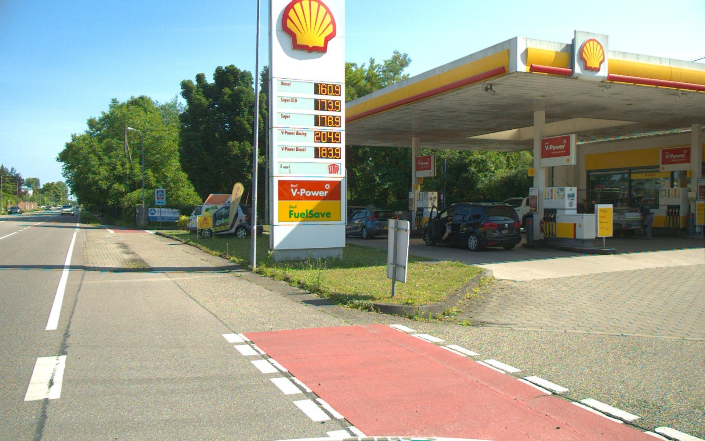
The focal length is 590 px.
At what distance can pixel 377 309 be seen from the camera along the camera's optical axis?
374 inches

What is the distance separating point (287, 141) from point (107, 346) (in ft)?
31.3

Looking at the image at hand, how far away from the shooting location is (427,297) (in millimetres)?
10388

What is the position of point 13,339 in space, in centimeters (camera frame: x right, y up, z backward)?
(-401, -135, -689)

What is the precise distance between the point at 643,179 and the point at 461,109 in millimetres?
18129

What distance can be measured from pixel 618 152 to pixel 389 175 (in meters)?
19.9

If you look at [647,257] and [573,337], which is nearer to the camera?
[573,337]

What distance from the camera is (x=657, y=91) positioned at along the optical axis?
18.0 meters

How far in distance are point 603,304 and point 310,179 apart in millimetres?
8067

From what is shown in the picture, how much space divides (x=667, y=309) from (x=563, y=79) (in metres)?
8.04

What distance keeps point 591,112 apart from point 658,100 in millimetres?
2756

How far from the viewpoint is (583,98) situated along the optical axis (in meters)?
19.2

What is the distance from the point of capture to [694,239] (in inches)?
940

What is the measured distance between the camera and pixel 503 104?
66.3ft

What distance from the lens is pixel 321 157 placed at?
15.9 metres

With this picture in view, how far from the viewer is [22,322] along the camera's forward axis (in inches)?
314

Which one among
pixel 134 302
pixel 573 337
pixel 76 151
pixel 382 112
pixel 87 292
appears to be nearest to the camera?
pixel 573 337

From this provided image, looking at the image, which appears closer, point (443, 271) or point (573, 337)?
point (573, 337)

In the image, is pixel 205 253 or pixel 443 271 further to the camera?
pixel 205 253

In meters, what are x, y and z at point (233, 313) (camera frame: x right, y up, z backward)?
(-1.91, -1.40, -9.08)

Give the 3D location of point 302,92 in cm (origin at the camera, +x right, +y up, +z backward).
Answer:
(-148, 313, -1564)

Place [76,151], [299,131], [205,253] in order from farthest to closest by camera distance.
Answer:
[76,151] > [205,253] > [299,131]

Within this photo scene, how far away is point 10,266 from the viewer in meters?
15.3
